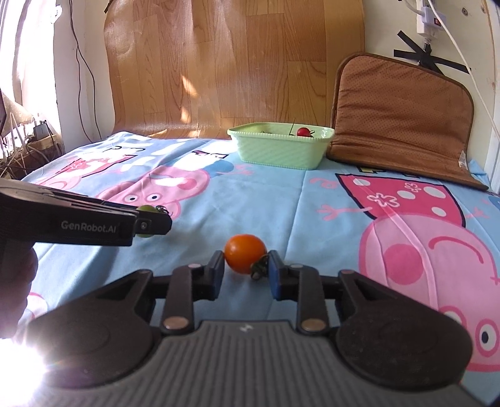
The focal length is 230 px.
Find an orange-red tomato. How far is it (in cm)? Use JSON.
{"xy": [243, 250], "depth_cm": 13.9}
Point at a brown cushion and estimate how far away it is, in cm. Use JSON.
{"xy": [400, 116], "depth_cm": 41.6}
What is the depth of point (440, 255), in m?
0.156
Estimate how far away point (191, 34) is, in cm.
48.4
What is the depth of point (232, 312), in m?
0.137
